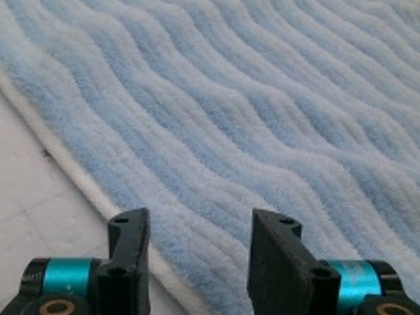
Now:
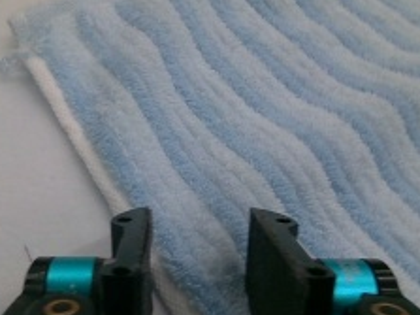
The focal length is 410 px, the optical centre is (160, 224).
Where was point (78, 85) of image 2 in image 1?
out of view
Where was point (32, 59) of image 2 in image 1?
out of view
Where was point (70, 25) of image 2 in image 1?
out of view
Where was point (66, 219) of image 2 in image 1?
out of view
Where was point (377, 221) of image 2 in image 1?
[177, 78]
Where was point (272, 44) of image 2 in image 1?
out of view
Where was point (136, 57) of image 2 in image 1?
out of view
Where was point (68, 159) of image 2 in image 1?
out of view
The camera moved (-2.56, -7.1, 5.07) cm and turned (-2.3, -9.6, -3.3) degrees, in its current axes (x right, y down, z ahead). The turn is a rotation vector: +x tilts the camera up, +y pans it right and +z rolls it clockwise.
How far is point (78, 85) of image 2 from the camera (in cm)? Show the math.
In image 1: out of view, so can't triangulate
Estimated depth ≈ 15.0 cm
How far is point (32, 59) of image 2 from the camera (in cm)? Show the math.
In image 1: out of view, so can't triangulate
Estimated depth ≈ 15.6 cm
